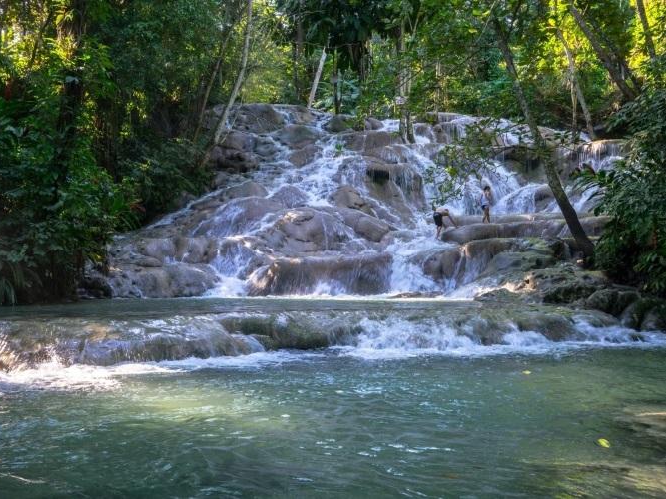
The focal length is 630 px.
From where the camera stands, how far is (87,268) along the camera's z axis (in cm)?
1372

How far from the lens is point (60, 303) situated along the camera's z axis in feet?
36.9

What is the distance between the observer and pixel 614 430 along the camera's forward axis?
428 cm

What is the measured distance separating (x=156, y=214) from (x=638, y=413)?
18.5m

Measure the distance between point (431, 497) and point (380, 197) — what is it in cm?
1854

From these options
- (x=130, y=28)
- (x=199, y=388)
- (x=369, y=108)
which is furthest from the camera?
(x=130, y=28)

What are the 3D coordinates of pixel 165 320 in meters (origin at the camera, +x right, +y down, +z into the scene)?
(-2.09, 0.89, 7.91)

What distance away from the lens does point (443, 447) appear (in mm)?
3951

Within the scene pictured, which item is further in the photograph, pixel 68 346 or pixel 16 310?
pixel 16 310

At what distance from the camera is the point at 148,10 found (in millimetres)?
17361

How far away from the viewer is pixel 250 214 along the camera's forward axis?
1894 cm

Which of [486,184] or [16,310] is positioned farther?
[486,184]

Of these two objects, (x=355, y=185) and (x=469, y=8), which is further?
(x=355, y=185)

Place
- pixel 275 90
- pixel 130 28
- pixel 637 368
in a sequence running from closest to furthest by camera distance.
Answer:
pixel 637 368, pixel 130 28, pixel 275 90

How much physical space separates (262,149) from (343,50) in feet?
60.2

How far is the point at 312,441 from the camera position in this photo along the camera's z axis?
4.09 meters

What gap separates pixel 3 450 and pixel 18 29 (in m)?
17.3

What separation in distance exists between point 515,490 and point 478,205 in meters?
19.0

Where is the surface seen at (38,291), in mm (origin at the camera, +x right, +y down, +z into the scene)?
(-5154, 743, 11135)

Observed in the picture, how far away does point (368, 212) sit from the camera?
2033cm

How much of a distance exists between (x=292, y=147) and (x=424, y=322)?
1858 centimetres

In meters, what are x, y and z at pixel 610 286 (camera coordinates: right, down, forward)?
(4.89, 0.66, 11.03)

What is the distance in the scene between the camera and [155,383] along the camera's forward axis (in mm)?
5957
